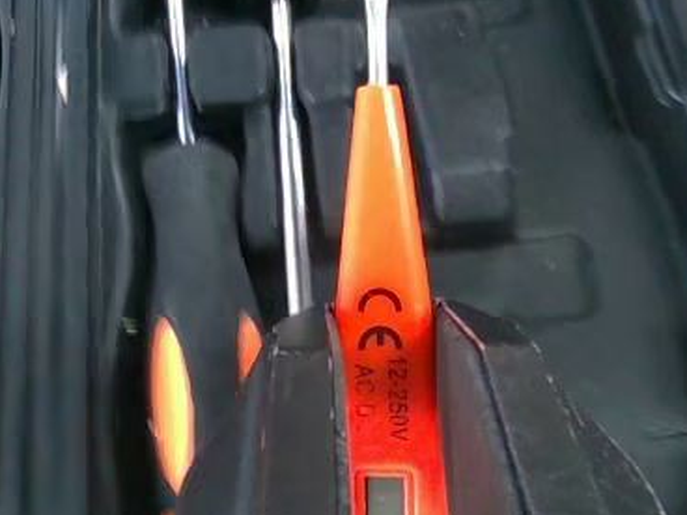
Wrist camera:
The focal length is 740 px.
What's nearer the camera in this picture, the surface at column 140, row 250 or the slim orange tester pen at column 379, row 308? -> slim orange tester pen at column 379, row 308
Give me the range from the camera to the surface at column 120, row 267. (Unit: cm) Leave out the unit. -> 13.7
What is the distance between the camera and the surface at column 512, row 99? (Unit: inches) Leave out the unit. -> 6.4
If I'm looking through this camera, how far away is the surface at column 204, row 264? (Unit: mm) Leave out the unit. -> 137
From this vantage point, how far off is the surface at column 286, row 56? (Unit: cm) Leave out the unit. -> 15.8
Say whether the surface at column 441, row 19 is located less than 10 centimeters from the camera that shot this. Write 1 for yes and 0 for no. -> 0
